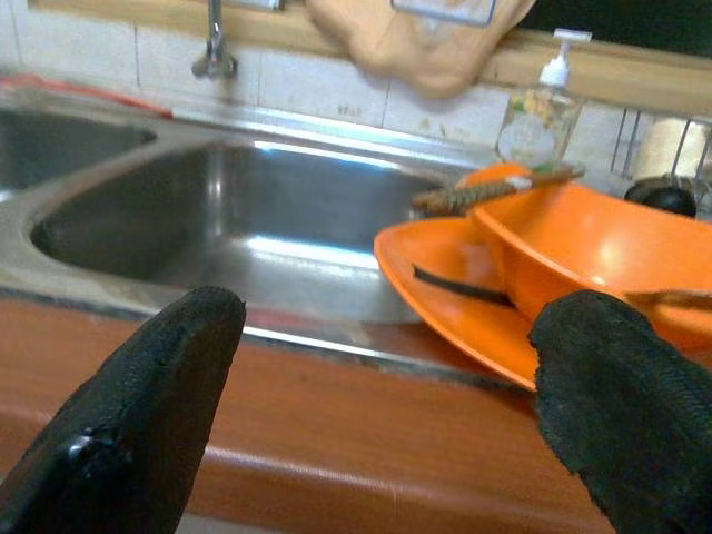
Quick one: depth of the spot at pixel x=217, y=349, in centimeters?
8.8 centimeters or so.
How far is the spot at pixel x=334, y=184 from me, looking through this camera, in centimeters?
58.4 centimeters from the camera.
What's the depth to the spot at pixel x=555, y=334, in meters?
Somewhere near 0.091 meters.
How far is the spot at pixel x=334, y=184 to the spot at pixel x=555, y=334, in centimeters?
51.1 centimeters or so.
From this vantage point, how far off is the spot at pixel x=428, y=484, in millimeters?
165 millimeters, roughly.
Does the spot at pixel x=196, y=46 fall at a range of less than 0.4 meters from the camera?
no
